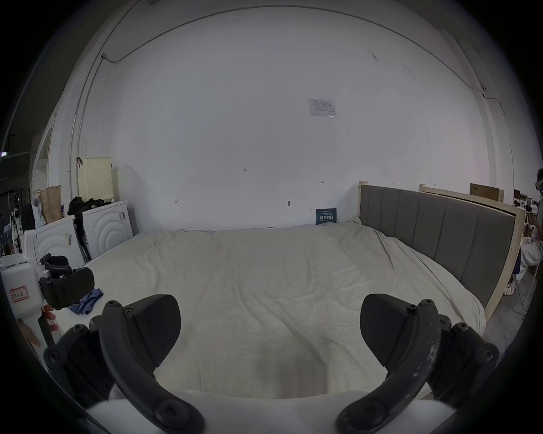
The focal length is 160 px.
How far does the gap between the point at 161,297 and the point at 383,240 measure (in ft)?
3.064

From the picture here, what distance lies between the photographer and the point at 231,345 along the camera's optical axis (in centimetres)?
30.2

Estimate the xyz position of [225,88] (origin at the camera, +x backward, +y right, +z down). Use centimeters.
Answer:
(-104.8, -39.1, -110.4)

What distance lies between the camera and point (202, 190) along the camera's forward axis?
49.52 inches

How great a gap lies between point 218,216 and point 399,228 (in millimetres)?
1286

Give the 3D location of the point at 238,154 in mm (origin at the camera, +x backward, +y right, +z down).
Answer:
(-1190, -259, -496)

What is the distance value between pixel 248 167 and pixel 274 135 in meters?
0.334

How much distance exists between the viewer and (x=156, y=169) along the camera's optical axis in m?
1.221

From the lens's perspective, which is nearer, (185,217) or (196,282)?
(196,282)

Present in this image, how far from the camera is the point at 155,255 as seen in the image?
76.3 centimetres

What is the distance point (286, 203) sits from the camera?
1268mm

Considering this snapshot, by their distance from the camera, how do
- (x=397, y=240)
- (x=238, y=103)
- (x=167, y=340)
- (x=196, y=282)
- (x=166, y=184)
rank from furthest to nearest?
(x=166, y=184) > (x=238, y=103) > (x=397, y=240) > (x=196, y=282) > (x=167, y=340)

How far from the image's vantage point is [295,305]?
1.424 feet

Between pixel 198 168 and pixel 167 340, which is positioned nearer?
pixel 167 340

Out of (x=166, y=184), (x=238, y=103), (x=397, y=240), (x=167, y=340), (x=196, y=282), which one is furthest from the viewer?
(x=166, y=184)

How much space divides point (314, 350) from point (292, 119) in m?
1.367

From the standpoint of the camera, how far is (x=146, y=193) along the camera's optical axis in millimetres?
1274

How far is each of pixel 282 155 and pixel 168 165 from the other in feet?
3.353

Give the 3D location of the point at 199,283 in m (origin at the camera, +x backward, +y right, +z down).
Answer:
(-0.549, -0.279, 0.255)

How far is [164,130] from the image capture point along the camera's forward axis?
1134mm

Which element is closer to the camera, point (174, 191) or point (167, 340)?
point (167, 340)

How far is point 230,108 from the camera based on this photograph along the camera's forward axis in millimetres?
1097

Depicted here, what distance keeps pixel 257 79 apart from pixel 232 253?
1.373m
